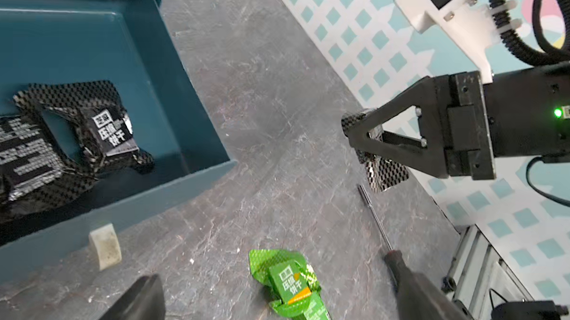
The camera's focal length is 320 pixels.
L/R offset to the green cookie packet at (279, 268) from the tips? [cm] Digits only. Use signs: + is left. -0.4
Tell me whether the jaws would still fall short of the green cookie packet at (279, 268) once pushed 28cm along their axis. (Y/N) N.
